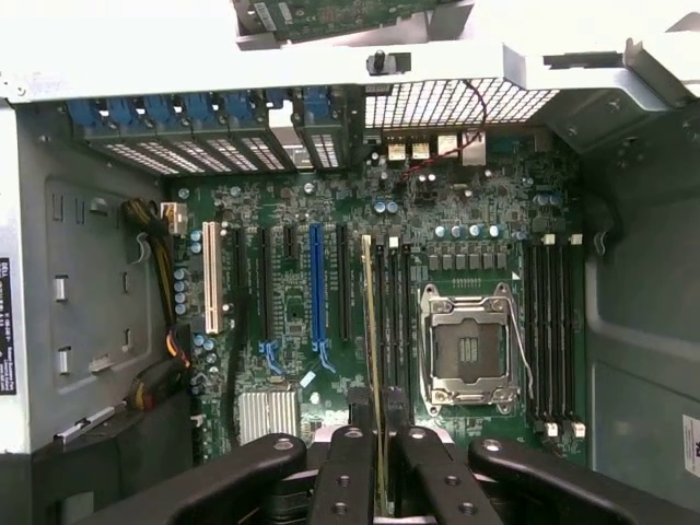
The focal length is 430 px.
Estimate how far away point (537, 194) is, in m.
0.335
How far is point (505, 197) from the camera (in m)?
0.337
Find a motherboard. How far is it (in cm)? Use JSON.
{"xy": [473, 251], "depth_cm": 33.7}
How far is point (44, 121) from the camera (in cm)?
21.5
